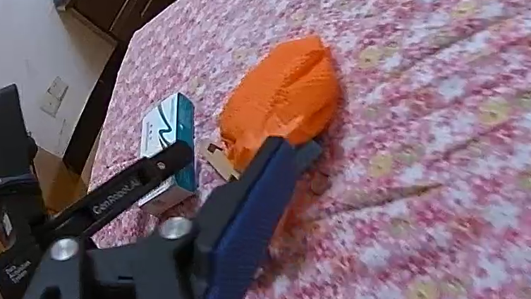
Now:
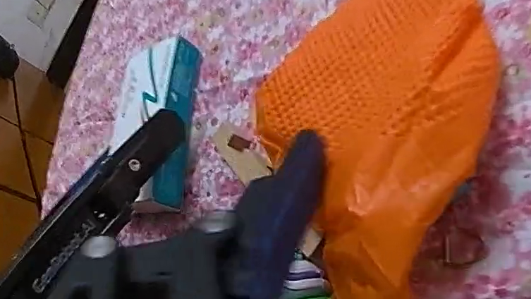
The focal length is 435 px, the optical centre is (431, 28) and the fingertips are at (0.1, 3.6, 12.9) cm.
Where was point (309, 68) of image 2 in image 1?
[241, 95]
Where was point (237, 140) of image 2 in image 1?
[211, 146]
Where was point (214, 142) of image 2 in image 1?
[203, 153]
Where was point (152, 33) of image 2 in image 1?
[159, 96]
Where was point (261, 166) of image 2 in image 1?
[224, 157]
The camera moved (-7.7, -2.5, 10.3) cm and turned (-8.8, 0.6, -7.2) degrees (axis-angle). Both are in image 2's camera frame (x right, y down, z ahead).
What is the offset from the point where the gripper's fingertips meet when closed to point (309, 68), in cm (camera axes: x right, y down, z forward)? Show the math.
Same point in image 1: (241, 95)
Lens distortion: too large to triangulate
Depth by eye ≈ 14.1 cm
Right of the camera = (x - centre x) × depth / focal length = (309 - 431) × 14.1 / 435 = -4.0 cm
Down from the camera = (y - centre y) × depth / focal length = (68 - 28) × 14.1 / 435 = 1.3 cm
Offset = (right, down, depth) - fingertips = (-4.0, 1.3, 14.1) - (0.1, 3.6, 12.9) = (-4.1, -2.3, 1.2) cm
Between the fingers? no
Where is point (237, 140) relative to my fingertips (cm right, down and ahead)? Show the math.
Same point in image 1: (211, 146)
Lens distortion: too large to triangulate
Depth by eye ≈ 16.0 cm
Right of the camera ≈ -7.9 cm
Down from the camera ≈ 4.6 cm
Offset = (right, down, depth) - fingertips = (-7.9, 4.6, 16.0) - (0.1, 3.6, 12.9) = (-8.0, 1.0, 3.1) cm
Between the fingers? no
